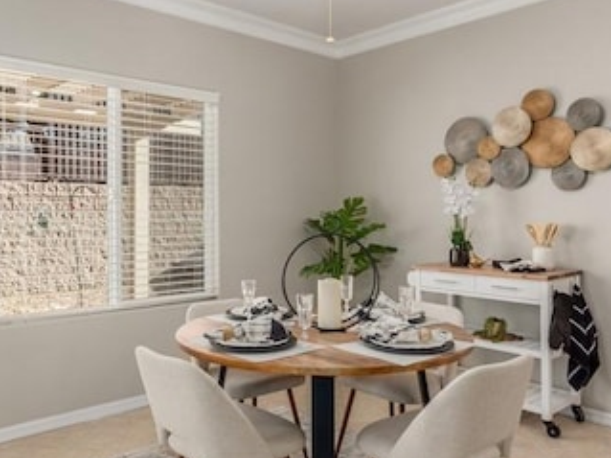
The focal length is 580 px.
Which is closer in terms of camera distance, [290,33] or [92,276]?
[92,276]

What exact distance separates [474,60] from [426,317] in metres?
2.18

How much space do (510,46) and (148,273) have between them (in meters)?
2.80

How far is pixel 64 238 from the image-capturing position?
335cm

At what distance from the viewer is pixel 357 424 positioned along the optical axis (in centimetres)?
342

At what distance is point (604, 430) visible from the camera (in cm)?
341

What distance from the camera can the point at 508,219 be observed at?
3891mm

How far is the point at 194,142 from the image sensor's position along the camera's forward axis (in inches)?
157

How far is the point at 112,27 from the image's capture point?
349 centimetres

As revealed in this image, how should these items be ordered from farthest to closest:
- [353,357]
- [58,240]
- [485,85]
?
[485,85] > [58,240] > [353,357]

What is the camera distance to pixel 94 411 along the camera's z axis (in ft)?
11.3

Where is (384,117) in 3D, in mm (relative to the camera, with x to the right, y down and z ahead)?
(607, -881, 4602)

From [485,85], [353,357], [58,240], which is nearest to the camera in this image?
[353,357]

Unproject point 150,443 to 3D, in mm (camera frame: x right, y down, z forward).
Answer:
(-842, 1151, 3092)

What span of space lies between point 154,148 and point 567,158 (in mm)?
2584

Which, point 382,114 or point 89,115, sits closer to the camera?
point 89,115

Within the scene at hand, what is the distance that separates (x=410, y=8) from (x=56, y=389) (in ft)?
11.1

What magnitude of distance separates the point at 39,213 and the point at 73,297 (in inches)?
21.5

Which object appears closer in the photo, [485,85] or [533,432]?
[533,432]

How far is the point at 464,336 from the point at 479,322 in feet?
6.05

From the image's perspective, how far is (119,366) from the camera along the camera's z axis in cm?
358

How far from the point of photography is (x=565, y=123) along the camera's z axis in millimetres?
3595

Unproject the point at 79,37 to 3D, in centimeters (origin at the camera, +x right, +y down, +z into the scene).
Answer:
(-135, -114, 335)
